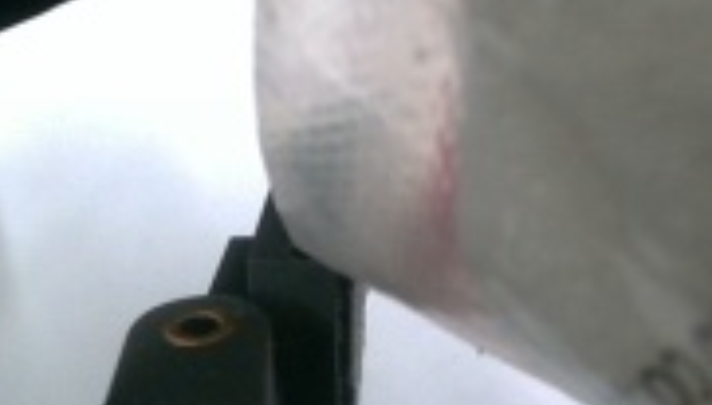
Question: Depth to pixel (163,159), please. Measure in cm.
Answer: 31.0 centimetres

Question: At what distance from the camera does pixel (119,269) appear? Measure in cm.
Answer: 28.4 centimetres

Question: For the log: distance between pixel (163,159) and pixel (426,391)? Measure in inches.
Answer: 5.3 inches

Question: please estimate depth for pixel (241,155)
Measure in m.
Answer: 0.302 metres

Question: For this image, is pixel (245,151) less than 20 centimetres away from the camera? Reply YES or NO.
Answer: NO

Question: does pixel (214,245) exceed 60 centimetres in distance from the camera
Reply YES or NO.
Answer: NO

